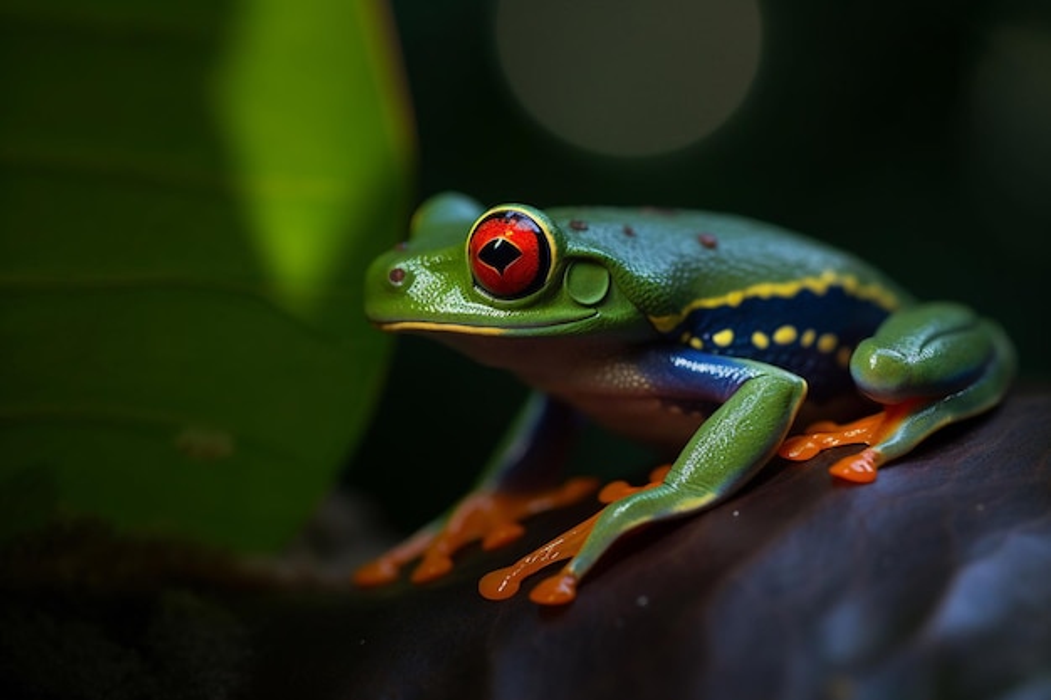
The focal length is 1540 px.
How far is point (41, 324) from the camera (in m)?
0.125
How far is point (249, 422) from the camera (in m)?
0.136
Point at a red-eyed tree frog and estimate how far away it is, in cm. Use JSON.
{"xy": [664, 360], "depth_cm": 12.9}
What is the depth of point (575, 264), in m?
0.125
